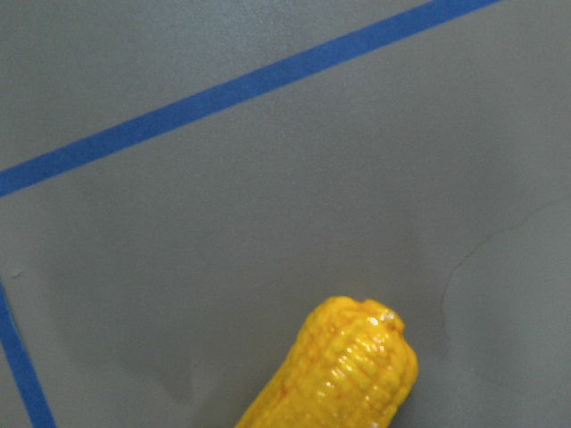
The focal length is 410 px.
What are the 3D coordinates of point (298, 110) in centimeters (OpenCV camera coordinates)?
(0.5, -4.3, 17.2)

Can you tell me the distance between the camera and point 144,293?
176mm

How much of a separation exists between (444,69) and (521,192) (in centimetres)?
6.1

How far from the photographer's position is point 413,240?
17.4 cm

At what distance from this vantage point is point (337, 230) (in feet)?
0.571

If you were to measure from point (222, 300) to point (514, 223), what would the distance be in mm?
128

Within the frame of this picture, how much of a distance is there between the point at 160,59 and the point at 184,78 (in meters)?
0.013

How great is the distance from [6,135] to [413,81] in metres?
0.173

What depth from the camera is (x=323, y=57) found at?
0.562 ft

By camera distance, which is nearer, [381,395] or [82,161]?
[381,395]

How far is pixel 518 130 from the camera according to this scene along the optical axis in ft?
0.563

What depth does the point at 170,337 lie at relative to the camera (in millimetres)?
177

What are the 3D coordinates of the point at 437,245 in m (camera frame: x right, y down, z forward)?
(0.064, 0.014, 0.174)

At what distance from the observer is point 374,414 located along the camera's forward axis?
0.139 meters

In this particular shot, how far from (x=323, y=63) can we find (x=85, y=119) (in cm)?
10.3

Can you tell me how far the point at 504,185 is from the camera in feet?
0.566

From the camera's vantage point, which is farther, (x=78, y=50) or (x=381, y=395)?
(x=78, y=50)

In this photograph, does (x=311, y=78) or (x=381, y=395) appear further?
(x=311, y=78)

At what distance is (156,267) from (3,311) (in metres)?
0.069

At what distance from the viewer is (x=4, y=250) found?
176 millimetres

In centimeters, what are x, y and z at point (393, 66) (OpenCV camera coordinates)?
(4.5, -6.1, 17.1)
